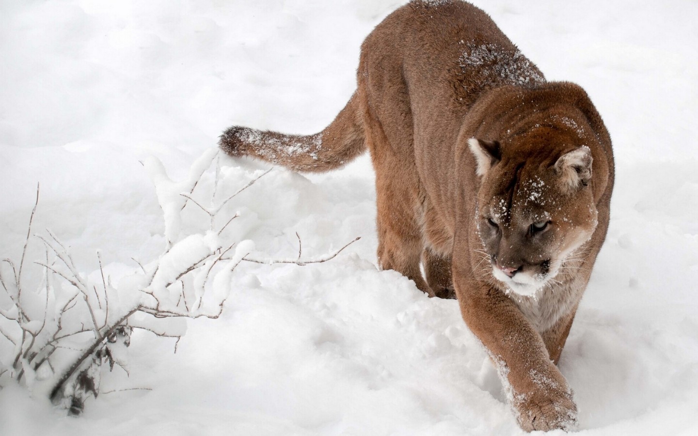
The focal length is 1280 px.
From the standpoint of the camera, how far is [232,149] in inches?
383

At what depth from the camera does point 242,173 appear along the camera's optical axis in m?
9.41

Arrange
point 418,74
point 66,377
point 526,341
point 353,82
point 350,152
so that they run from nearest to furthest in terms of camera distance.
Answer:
1. point 66,377
2. point 526,341
3. point 418,74
4. point 350,152
5. point 353,82

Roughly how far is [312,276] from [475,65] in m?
1.55

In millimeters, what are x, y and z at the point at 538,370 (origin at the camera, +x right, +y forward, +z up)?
(835, 5617, -671)

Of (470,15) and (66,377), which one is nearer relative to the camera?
(66,377)

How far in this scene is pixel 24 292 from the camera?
4.84 metres

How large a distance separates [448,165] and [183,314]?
311 centimetres

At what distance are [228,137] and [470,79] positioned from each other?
112 inches

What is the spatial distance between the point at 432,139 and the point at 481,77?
538 millimetres

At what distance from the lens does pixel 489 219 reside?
5.75 meters

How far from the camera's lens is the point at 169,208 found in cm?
495

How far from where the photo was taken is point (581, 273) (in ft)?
19.9

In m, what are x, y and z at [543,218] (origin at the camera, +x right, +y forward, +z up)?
(0.80, 5.23, 0.00)

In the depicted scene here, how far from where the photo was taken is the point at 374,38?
28.3 ft

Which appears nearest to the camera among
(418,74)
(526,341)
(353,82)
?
(526,341)

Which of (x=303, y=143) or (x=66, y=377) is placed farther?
(x=303, y=143)

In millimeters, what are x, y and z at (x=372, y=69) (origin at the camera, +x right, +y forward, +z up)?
(156, 8461, 985)

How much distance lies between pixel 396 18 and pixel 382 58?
11.1 inches

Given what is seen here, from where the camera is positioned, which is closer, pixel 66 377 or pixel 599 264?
pixel 66 377

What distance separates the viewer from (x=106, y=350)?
4941 mm

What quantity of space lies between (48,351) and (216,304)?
2.95ft

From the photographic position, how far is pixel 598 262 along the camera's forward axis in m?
8.13
